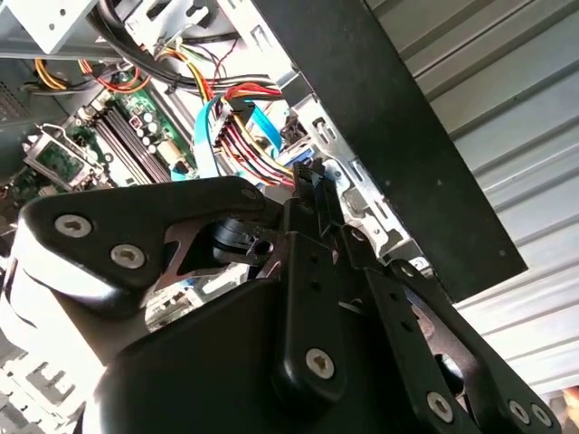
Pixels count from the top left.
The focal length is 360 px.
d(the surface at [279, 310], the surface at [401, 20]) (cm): 28.7
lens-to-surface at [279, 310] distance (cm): 7.9
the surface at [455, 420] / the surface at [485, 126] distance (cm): 29.5
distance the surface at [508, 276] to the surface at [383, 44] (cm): 11.7
